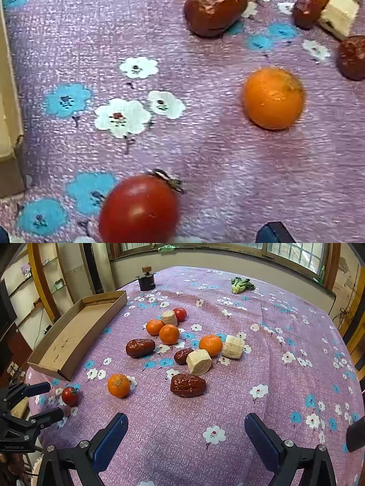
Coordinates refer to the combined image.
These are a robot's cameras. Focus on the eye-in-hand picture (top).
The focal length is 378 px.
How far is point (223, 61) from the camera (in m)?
0.217
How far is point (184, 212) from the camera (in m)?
0.158
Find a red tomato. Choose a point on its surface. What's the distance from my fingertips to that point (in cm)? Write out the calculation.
Where the fingertips would meet: pixel (131, 225), depth ≈ 13.1 cm
Red tomato: pixel (139, 216), depth ≈ 12.9 cm
Ahead = object depth − fingertip depth = 12.9 − 13.1 = -0.2 cm
Right of the fingertips ≈ 0.3 cm
Down from the fingertips ≈ -0.4 cm
Straight-line distance = √(ahead² + right² + down²) = √((-0.2)² + 0.3² + (-0.4)²) = 0.5 cm
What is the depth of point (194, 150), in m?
0.177
